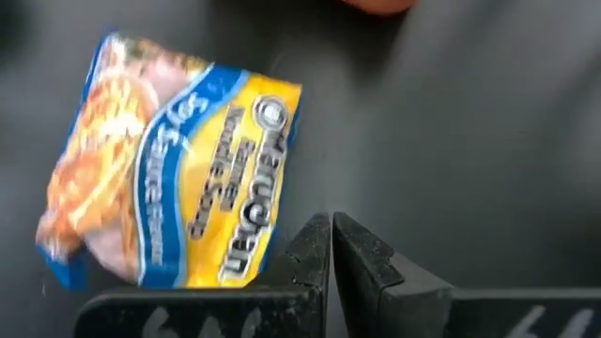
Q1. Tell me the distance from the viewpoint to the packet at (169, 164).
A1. Roughly 14.4 centimeters from the viewpoint.

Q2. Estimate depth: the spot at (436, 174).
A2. Approximately 20.0 centimeters.

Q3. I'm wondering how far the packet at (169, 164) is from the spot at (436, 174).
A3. Close to 16.1 centimeters.

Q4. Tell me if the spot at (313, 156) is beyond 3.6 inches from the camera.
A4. Yes

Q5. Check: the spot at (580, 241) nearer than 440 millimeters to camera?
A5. Yes

